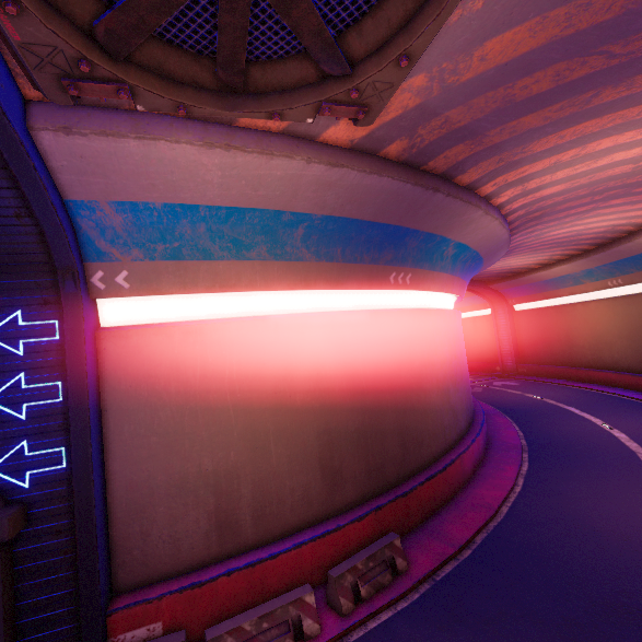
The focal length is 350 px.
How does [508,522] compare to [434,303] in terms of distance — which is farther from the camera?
[434,303]

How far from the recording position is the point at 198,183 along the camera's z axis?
7.67 m

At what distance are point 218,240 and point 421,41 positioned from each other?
20.1 feet

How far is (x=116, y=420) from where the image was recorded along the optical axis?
8609 millimetres

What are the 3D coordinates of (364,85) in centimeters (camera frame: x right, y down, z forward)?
(70, -383, 564)

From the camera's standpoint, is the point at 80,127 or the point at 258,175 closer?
the point at 80,127

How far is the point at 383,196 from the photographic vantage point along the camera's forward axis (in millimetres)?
10071

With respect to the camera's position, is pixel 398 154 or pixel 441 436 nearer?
pixel 398 154

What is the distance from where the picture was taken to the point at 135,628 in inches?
312

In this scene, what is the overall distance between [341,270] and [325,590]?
9.18 m

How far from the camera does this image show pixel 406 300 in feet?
49.8

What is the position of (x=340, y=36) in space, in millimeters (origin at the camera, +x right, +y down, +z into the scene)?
(299, -4470, 5408)

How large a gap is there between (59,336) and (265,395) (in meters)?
5.28

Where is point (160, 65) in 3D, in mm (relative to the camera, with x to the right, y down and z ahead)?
(-2490, -3957, 5241)

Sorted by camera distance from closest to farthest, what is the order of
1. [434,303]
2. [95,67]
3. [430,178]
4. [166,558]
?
[95,67] → [166,558] → [430,178] → [434,303]

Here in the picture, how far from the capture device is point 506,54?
6.90 m

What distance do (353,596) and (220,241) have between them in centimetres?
964

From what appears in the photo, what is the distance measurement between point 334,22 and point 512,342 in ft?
146

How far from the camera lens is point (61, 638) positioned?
24.2 feet

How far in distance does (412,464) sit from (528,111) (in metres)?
11.8

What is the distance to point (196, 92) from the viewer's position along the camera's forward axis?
5.65 m

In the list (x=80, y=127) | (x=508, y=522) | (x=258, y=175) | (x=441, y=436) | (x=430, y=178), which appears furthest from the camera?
(x=441, y=436)

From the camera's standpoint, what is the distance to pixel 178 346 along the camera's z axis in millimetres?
9267
